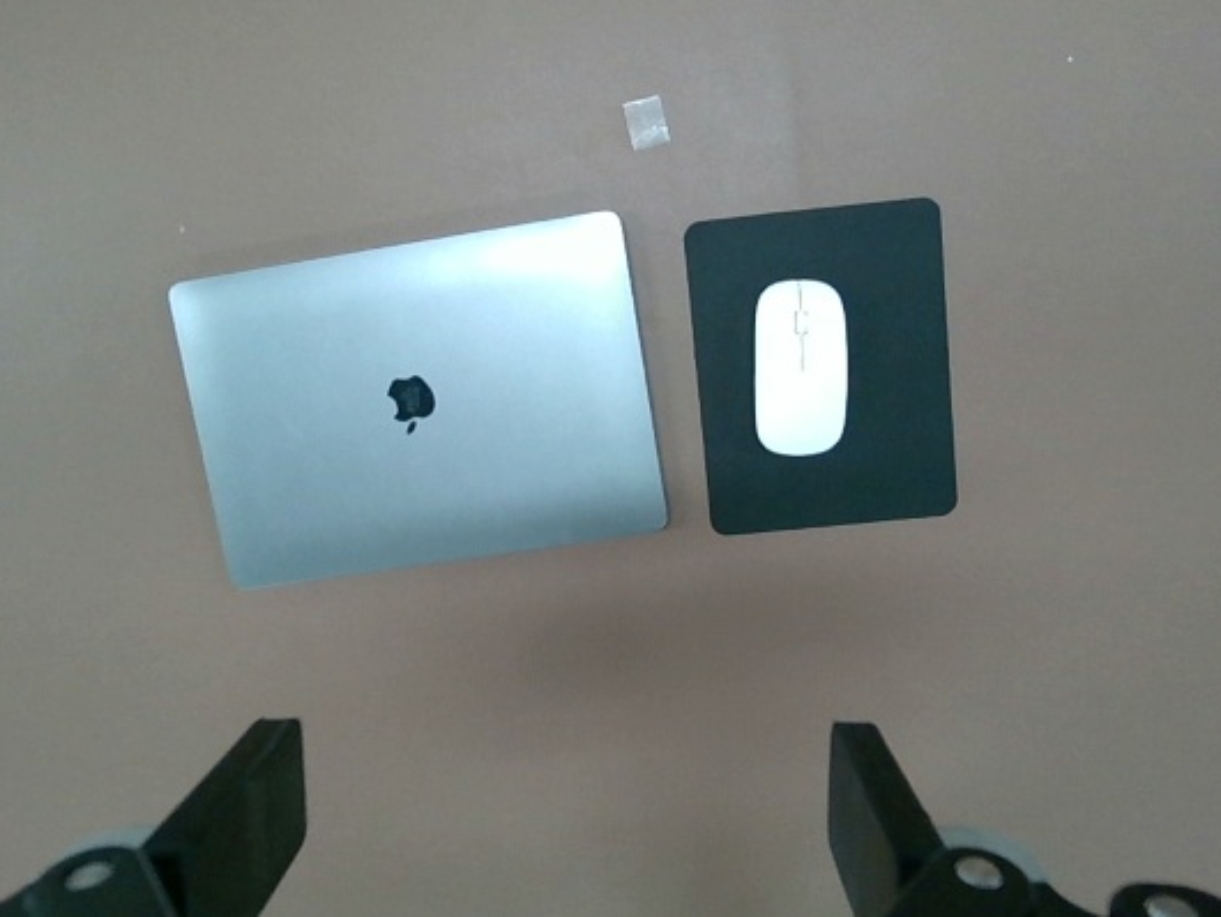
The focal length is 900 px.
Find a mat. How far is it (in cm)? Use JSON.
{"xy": [904, 464], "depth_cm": 58.6}
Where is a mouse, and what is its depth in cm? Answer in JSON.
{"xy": [802, 367], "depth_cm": 58.0}
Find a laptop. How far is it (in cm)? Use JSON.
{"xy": [418, 399], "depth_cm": 58.2}
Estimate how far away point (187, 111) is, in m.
0.58
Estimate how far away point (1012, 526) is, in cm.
58.9
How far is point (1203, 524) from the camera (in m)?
0.58
